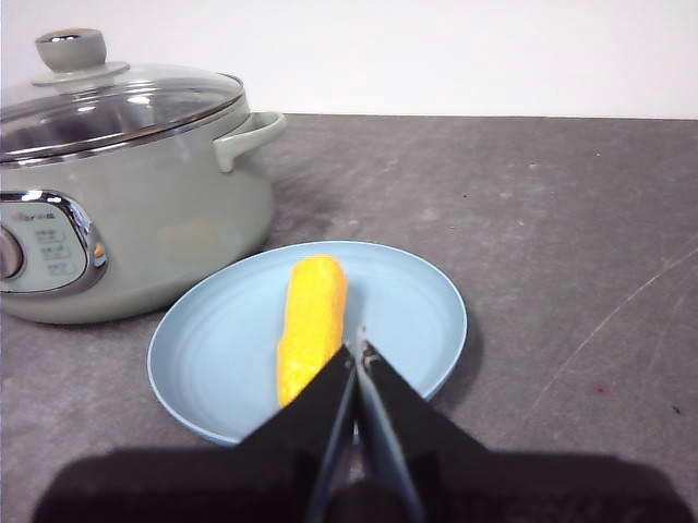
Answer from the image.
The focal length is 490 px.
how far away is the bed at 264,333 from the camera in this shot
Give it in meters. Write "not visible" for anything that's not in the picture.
not visible
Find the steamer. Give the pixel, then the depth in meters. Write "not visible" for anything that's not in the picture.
143,208, 0.326 metres
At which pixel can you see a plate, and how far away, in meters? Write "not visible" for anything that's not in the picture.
414,300, 0.357 metres
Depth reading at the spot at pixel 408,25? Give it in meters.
approx. 0.715 metres
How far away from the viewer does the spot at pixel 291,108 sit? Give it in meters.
approx. 0.861 metres
